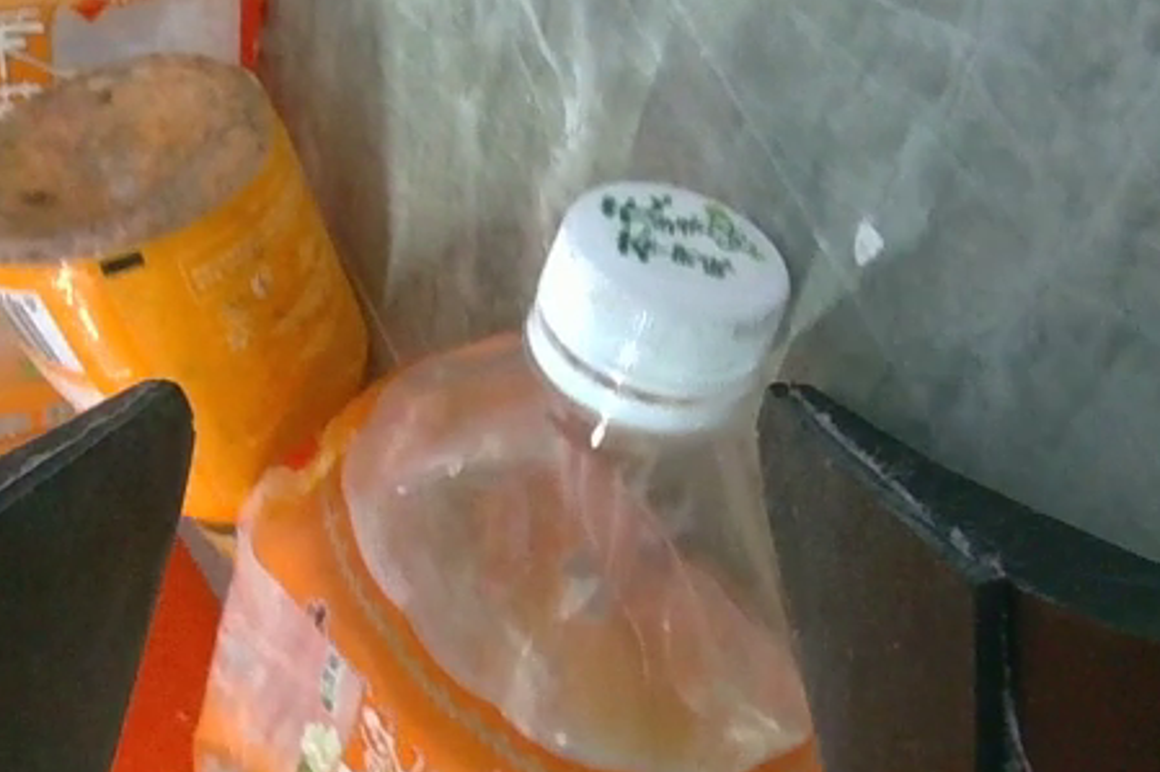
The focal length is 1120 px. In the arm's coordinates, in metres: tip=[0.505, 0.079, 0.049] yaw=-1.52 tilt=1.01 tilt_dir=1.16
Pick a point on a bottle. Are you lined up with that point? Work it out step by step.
Bottle: pixel (505, 706)
Spot straight below the gripper: (538, 380)
Gap right in the picture ≈ 0.019 m (measured in the arm's xy plane; from this camera angle, the point appears left of the landing spot)
Gap up in the picture ≈ -0.031 m
Picture right, in the arm's axes = (cos(yaw), sin(yaw)) = (cos(-1.52), sin(-1.52)) = (0.051, -0.999)
Picture up, in the arm's axes = (-sin(yaw), cos(yaw)) = (0.999, 0.051)
Move = gap right · picture right + gap up · picture up = 0.019 · (0.051, -0.999) + (-0.031) · (0.999, 0.051) = (-0.030, -0.021) m
New position = tip + move = (0.505, 0.079) + (-0.030, -0.021) = (0.475, 0.058) m
Distance to move = √((-0.030)² + (-0.021)²) = 0.037 m
Lined up (within 0.02 m)? 0.037 ≥ 0.02, so no
